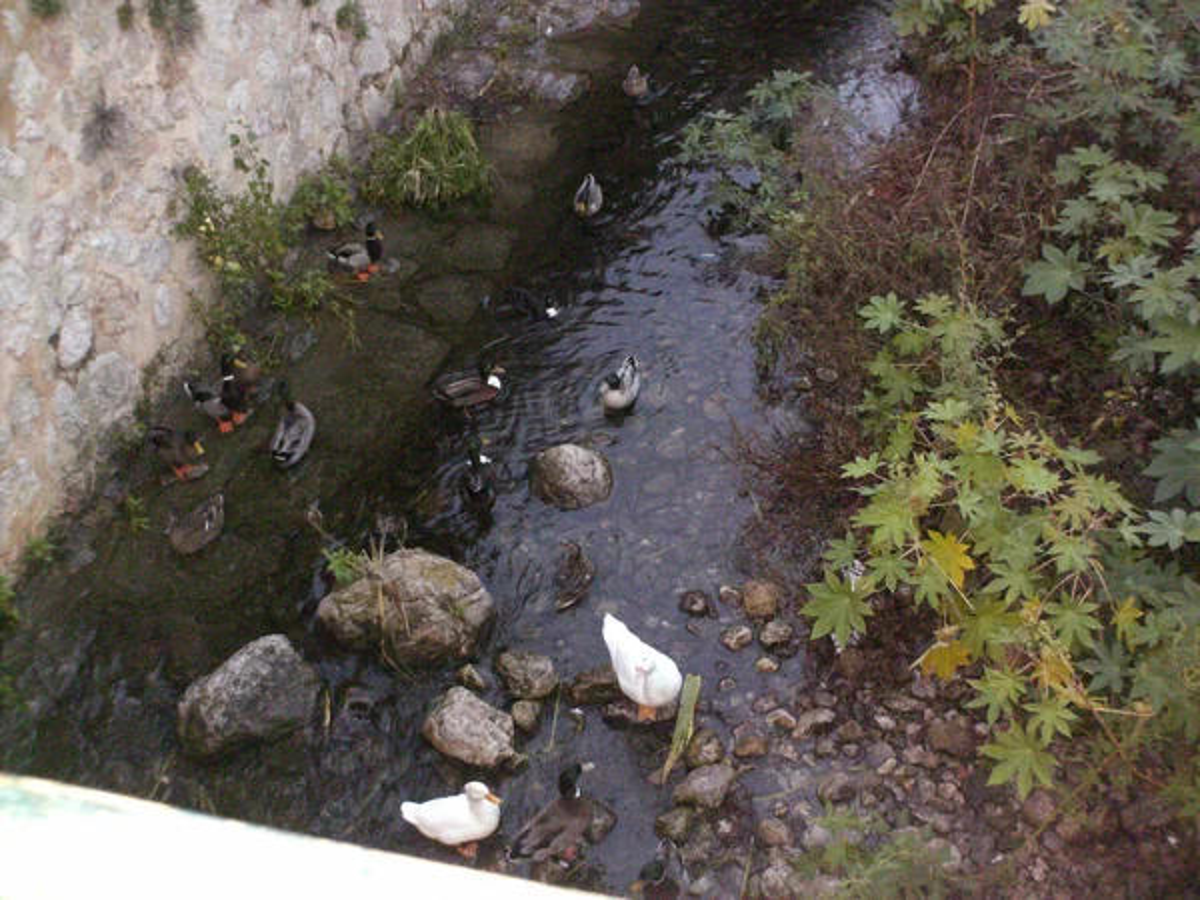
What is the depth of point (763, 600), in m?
6.723
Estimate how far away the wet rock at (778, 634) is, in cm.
653.5
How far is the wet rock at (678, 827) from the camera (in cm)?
564.5
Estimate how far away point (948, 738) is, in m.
5.742
